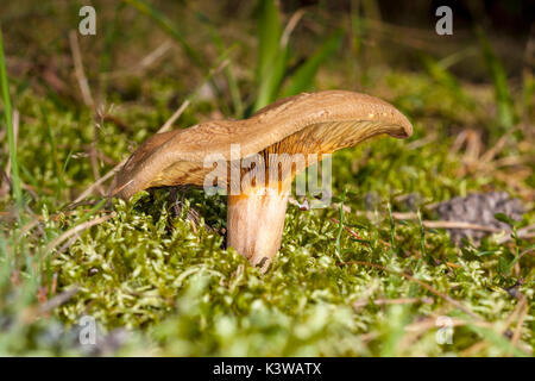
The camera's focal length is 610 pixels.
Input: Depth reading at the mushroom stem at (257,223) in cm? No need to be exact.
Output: roughly 18 centimeters
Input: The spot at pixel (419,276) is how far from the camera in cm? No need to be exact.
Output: roughly 17 centimeters
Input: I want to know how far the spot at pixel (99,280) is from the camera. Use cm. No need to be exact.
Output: roughly 16 centimeters
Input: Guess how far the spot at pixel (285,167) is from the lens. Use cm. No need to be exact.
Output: roughly 17 centimeters
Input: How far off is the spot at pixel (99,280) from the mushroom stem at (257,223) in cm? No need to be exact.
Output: roughly 5 centimeters
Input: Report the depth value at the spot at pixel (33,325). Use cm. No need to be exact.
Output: roughly 15 centimeters
